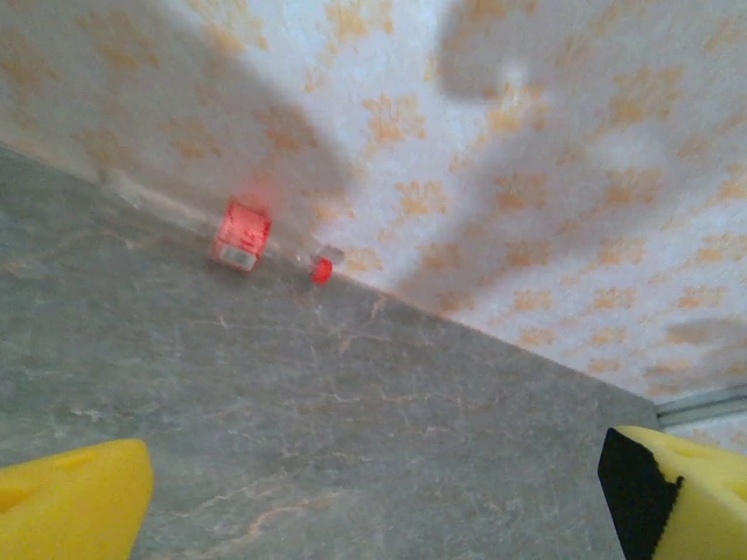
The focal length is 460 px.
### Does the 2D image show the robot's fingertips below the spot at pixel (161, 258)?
Yes.

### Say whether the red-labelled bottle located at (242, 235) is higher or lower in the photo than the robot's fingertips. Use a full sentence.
In the photo, the red-labelled bottle located at (242, 235) appears higher than the robot's fingertips.

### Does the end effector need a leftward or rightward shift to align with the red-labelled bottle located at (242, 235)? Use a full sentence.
The lateral correction needed for the red-labelled bottle located at (242, 235) is to the left.

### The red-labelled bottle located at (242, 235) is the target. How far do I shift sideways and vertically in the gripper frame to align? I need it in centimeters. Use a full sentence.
It's 13.0 centimeters to the left and 8.3 centimeters down in the gripper's frame.

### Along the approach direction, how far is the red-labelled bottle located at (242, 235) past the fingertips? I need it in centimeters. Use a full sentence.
The approach-axis offset between the TCP and the red-labelled bottle located at (242, 235) is 35.3 centimeters.

